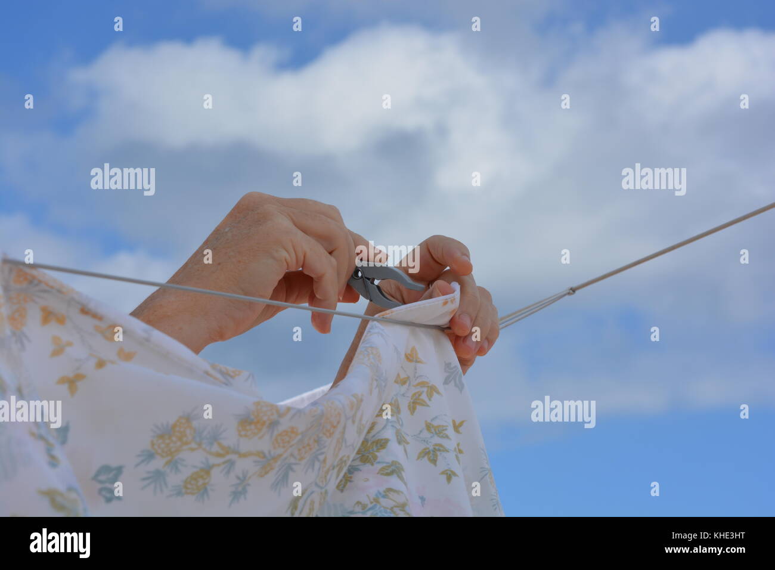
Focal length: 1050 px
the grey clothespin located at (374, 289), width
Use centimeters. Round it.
~3 centimeters.
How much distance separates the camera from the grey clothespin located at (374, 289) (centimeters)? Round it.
~88 centimeters.
